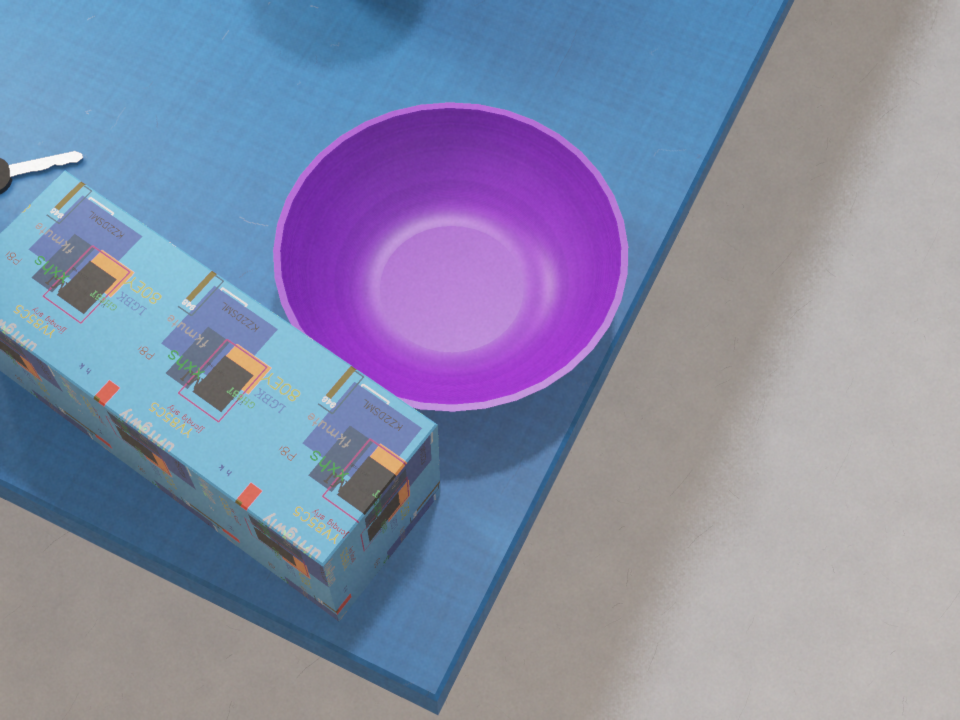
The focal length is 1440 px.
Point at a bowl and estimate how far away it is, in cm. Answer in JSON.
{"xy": [452, 254], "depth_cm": 65.9}
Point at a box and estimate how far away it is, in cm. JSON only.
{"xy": [211, 395], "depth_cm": 54.8}
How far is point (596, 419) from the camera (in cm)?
139.3
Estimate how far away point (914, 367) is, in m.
1.42
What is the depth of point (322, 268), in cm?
64.0
